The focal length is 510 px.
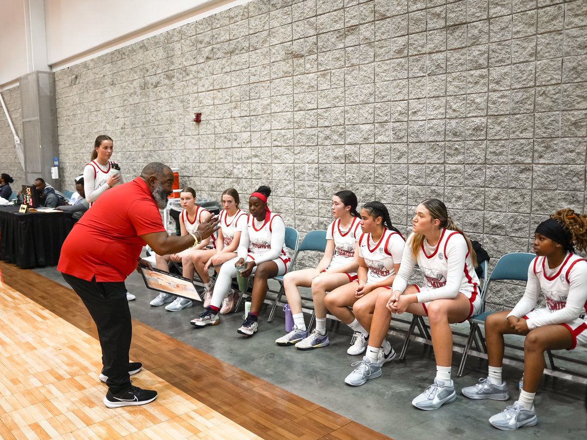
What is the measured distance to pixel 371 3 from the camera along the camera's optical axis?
5245 millimetres

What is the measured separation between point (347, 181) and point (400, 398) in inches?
114

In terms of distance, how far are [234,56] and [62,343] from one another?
4.36 meters

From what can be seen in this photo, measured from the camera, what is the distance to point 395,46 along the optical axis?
16.7ft

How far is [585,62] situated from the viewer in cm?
395

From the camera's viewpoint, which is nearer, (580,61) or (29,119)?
(580,61)

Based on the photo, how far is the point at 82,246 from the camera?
3.05 m

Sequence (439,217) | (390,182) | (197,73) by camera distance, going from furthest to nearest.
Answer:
(197,73) > (390,182) > (439,217)

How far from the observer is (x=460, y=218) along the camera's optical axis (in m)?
4.76

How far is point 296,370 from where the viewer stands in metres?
3.73

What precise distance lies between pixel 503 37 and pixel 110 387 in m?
4.04

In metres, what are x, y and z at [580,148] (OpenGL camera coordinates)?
(2.22, 0.55, -4.04)

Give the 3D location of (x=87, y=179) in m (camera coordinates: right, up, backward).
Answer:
(-2.13, 0.42, -5.27)

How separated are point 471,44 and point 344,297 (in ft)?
8.17

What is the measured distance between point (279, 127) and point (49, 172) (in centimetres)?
763

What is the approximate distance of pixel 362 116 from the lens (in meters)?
5.45

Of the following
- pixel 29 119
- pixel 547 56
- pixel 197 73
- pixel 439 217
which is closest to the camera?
pixel 439 217

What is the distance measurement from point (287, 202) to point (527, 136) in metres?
2.97

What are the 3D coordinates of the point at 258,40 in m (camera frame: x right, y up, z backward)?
(-0.45, 2.30, -6.59)

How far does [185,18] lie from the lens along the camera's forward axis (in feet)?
25.6

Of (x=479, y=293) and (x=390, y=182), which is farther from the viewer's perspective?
(x=390, y=182)

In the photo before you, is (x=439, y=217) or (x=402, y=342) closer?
(x=439, y=217)

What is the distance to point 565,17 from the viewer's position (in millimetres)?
4012
